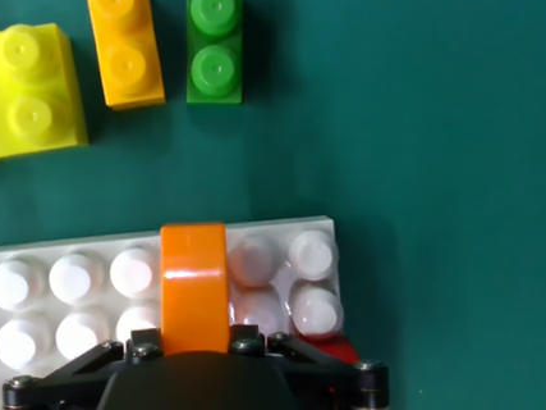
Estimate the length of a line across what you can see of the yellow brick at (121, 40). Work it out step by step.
Physical span ≈ 3.0 cm
Edge pixels: (96, 45), (154, 35)
Span in the image = √((154 - 96)² + (45 - 35)²) = 59 px
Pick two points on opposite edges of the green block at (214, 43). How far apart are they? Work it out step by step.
Physical span ≈ 3.0 cm
Edge pixels: (188, 43), (242, 43)
Span in the image = 242 - 188 = 54 px
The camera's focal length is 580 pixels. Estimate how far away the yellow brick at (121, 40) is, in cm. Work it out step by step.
Depth = focal length · physical span / span in the image = 580 · 3.0 / 59 = 29.5 cm
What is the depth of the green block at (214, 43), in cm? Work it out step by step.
Depth = focal length · physical span / span in the image = 580 · 3.0 / 54 = 32.2 cm
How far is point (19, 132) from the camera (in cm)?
28.2
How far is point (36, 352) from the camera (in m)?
0.310
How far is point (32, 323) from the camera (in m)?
0.312
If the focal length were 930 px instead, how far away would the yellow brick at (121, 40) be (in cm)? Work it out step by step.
Depth = focal length · physical span / span in the image = 930 · 3.0 / 59 = 47.3 cm
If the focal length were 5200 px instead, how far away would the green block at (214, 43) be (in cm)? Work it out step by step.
Depth = focal length · physical span / span in the image = 5200 · 3.0 / 54 = 288.9 cm
